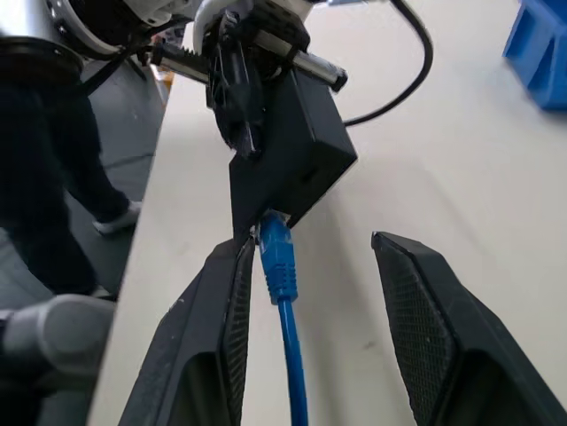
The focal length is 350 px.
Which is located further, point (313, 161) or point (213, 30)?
point (213, 30)

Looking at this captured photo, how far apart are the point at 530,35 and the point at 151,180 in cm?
38.7

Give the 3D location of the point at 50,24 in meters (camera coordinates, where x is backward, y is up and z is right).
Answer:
(-0.230, 0.124, -0.152)

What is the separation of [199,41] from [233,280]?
15.0 centimetres

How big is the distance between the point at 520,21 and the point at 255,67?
350 millimetres

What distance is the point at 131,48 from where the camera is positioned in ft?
0.832

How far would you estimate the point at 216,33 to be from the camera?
6.64 inches

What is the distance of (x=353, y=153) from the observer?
4.71 inches

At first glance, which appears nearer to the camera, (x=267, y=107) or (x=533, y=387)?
(x=533, y=387)

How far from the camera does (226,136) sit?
0.504 ft

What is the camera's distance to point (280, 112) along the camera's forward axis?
0.134m

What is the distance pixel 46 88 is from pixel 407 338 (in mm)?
287

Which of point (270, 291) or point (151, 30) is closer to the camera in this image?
point (270, 291)

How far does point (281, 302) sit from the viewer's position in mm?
106

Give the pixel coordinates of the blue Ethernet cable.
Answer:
(282, 267)

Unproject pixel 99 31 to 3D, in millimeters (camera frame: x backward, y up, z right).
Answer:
(-237, 123, -123)

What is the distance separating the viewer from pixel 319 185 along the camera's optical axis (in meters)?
0.126

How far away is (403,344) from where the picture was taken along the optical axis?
0.257ft
